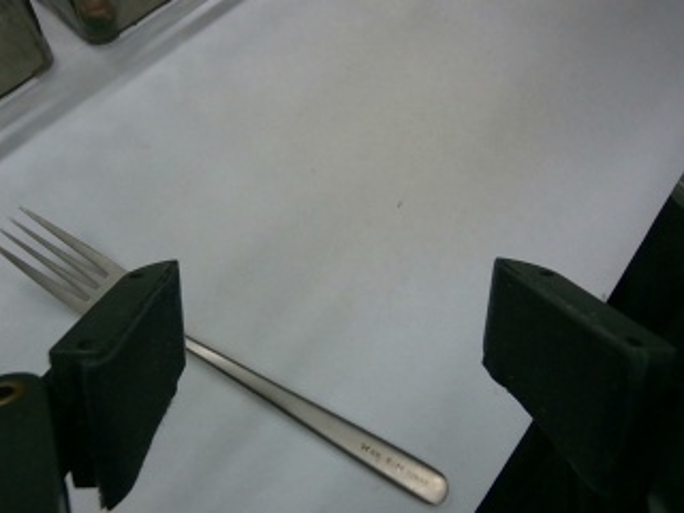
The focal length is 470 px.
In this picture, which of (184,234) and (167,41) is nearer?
(184,234)

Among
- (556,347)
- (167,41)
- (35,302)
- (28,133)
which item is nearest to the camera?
(556,347)

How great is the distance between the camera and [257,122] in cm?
22.0

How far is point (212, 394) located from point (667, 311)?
0.257 m

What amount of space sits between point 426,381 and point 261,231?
0.095m

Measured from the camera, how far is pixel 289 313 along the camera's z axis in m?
0.193

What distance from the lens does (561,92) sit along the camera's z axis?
10.71 inches

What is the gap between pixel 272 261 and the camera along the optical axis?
0.652 ft

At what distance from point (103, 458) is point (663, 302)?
1.006 ft

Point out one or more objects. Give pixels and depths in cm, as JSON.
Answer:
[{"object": "fork", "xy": [296, 402], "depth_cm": 17.9}]

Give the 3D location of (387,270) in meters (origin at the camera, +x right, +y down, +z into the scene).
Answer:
(0.020, 0.006, 0.210)

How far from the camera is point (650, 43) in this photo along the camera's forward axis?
0.303m

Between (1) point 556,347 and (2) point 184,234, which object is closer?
(1) point 556,347

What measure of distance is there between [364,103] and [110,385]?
0.671ft

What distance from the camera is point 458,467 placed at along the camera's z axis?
0.619ft

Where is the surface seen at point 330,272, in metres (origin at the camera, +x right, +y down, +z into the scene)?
(-0.006, 0.007, 0.204)

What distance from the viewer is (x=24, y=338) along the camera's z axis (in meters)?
0.165

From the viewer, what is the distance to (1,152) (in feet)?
0.610
